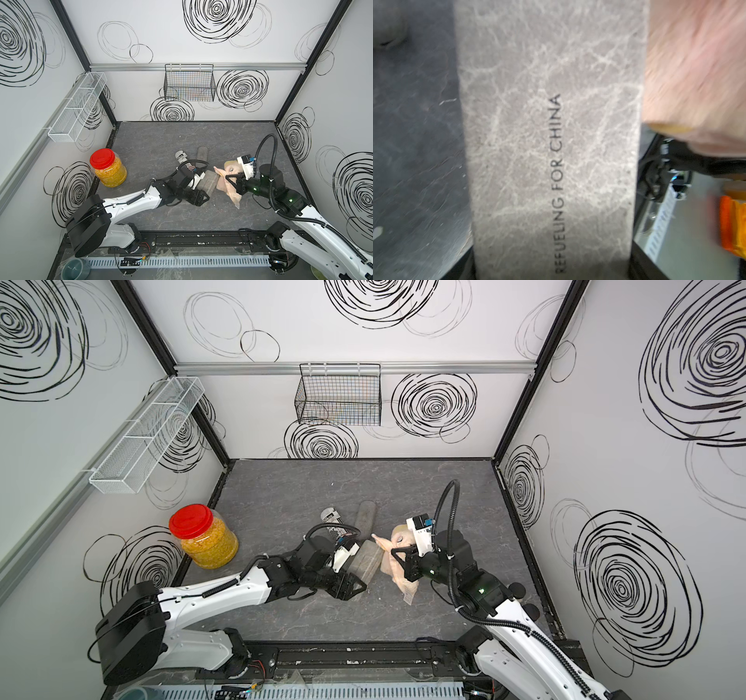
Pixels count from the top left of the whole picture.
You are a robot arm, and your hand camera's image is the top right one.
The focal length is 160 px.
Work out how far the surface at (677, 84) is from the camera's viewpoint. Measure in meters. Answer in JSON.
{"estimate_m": 0.091}
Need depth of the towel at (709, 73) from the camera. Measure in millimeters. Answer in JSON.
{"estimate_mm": 86}
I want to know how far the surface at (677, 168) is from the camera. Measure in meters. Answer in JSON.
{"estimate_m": 0.327}
